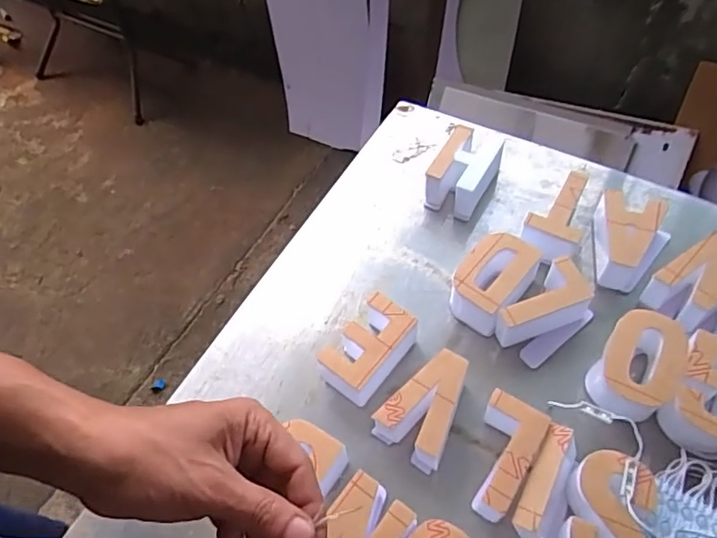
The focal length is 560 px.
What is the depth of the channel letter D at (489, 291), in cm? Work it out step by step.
Opposite edges: (521, 239), (459, 320)
Physical size ≈ 9.6 cm
Size in pixels = √((521 - 459)² + (320 - 239)²) = 102 px
Distance from the camera = focal length · physical size / size in pixels = 560 · 9.6 / 102 = 52.7 cm
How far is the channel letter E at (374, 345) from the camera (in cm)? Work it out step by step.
Opposite edges: (399, 305), (332, 387)
Physical size ≈ 9.3 cm
Size in pixels = √((399 - 332)² + (387 - 305)²) = 106 px
Distance from the camera = focal length · physical size / size in pixels = 560 · 9.3 / 106 = 49.1 cm
